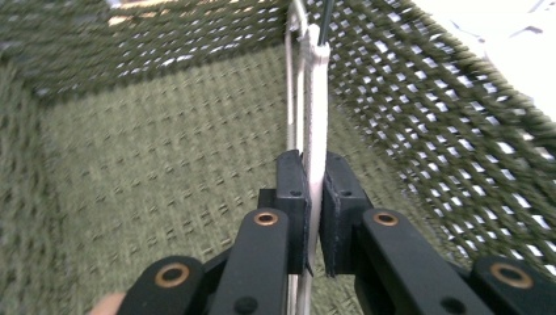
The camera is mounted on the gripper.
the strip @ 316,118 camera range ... 0.086 meters
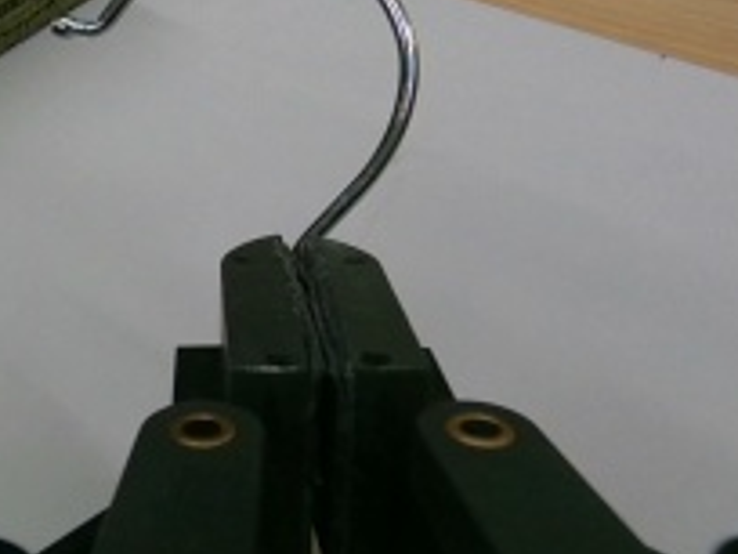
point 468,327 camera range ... 0.216 meters
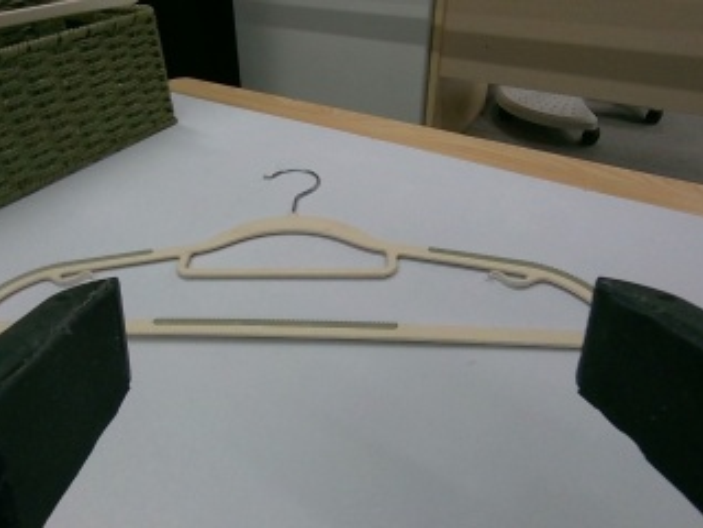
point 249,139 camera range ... 0.491 meters
